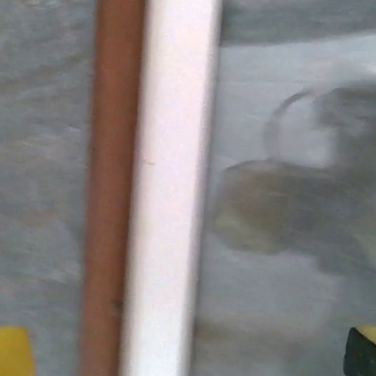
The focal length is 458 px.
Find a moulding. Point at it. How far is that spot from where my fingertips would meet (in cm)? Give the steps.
Where the fingertips would meet: pixel (183, 351), depth ≈ 9.4 cm
Moulding: pixel (116, 135), depth ≈ 17.0 cm
Forward = object depth - fingertip depth = 17.0 - 9.4 = 7.6 cm
Right of the fingertips ≈ -2.4 cm
Down from the fingertips ≈ -5.2 cm
Straight-line distance = √(forward² + right² + down²) = √(7.6² + (-2.4)² + (-5.2)²) = 9.5 cm
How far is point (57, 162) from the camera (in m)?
0.190
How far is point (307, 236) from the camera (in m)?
0.153
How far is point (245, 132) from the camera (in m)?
0.156
